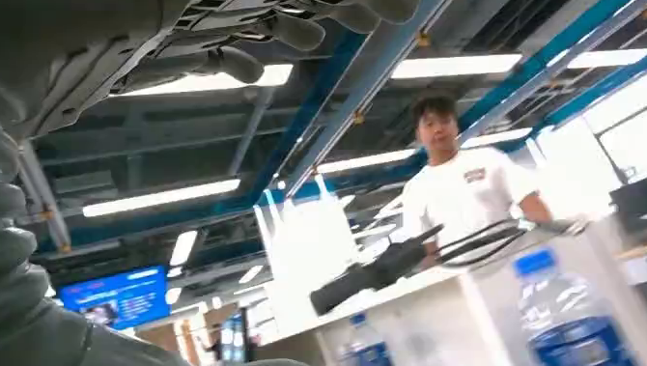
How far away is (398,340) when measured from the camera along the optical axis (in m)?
0.777

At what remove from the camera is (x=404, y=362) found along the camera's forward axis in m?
0.758

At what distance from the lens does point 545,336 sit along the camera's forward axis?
1.030 feet

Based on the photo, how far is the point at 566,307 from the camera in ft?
1.023

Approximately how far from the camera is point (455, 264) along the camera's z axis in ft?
1.318

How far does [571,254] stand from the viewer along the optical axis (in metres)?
0.395

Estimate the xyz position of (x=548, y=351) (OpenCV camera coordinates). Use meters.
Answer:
(0.168, 0.125, 0.308)

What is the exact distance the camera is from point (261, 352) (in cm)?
119.1

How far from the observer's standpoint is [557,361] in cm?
30.2

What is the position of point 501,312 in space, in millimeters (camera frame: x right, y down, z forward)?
(158, 115, 367)

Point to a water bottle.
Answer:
[577,335]
